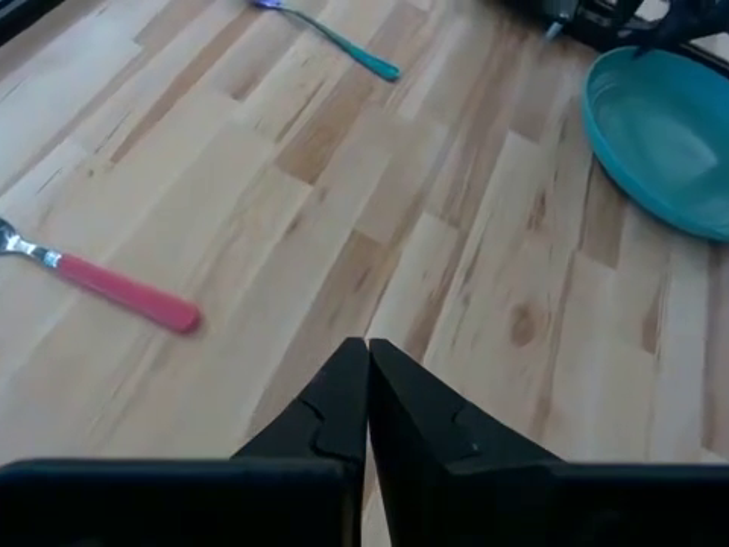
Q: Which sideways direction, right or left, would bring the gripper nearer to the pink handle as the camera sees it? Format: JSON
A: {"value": "left"}
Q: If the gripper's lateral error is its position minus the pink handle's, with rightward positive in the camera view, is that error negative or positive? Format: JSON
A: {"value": "positive"}
